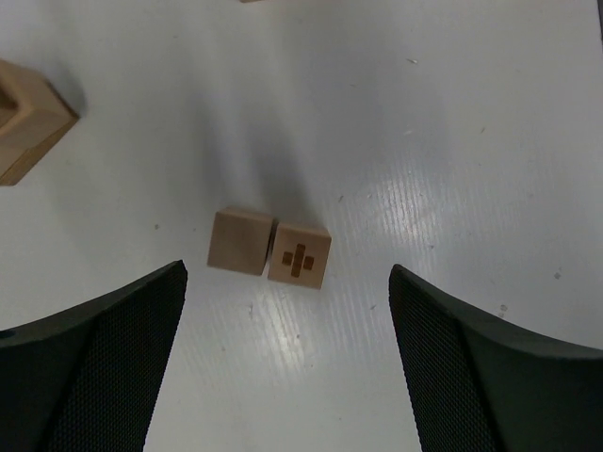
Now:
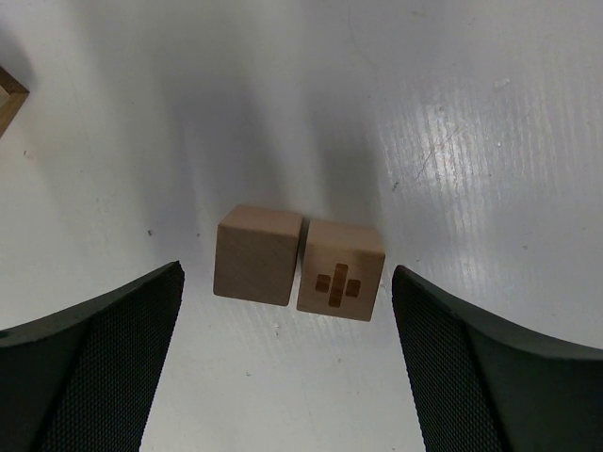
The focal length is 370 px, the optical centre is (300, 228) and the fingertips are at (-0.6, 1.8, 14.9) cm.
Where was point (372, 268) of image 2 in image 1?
[322, 248]
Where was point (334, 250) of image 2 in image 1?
[295, 234]
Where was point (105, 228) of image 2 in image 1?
[122, 222]
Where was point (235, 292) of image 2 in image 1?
[223, 264]
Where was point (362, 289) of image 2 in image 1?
[315, 264]
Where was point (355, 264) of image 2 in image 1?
[310, 244]
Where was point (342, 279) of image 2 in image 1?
[301, 255]
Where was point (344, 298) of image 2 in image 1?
[302, 271]
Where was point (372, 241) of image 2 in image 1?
[323, 230]
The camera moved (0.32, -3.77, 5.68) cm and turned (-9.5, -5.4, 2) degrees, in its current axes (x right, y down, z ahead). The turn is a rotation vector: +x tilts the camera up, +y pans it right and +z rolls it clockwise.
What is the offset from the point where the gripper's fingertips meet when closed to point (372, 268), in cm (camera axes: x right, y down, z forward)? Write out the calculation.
Match in image 1: (322, 248)
Lens distortion: small
With the camera's turn undone = (322, 248) rotated by (9.5, 5.4, -2) degrees = (357, 185)
Parallax in y = 185 - 268 = -83 px
Pixels from centre = 185 - 228 = -43 px
Depth = (focal length * move down - pixels from centre * move ahead) / parallax = (370 * (-3.77) - (-43) * 5.68) / (-83) = (-1394.9 - (-244.24)) / (-83) = -1150.66 / (-83) = 13.9 cm
Right of the camera = (x - centre x) * depth / focal length = (372 - 300) * 13.9 / 370 = 2.7 cm
Down from the camera = (y - centre y) * depth / focal length = (268 - 228) * 13.9 / 370 = 1.5 cm
Offset = (right, down, depth) - fingertips = (2.7, 1.5, 13.9) - (-0.6, 1.8, 14.9) = (3.3, -0.3, -1.0) cm
Would the fingertips close on that exact spot? maybe
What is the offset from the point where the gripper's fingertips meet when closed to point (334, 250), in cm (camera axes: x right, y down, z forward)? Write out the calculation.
Match in image 1: (295, 234)
Lens distortion: small
With the camera's turn undone = (295, 234) rotated by (9.5, 5.4, -2) degrees = (329, 172)
Parallax in y = 172 - 250 = -78 px
Pixels from centre = 172 - 228 = -56 px
Depth = (focal length * move down - pixels from centre * move ahead) / parallax = (370 * (-3.77) - (-56) * 5.68) / (-78) = (-1394.9 - (-318.08)) / (-78) = -1076.82 / (-78) = 13.8 cm
Right of the camera = (x - centre x) * depth / focal length = (334 - 300) * 13.8 / 370 = 1.3 cm
Down from the camera = (y - centre y) * depth / focal length = (250 - 228) * 13.8 / 370 = 0.8 cm
Offset = (right, down, depth) - fingertips = (1.3, 0.8, 13.8) - (-0.6, 1.8, 14.9) = (1.9, -1.0, -1.1) cm
Would the fingertips close on that exact spot? maybe
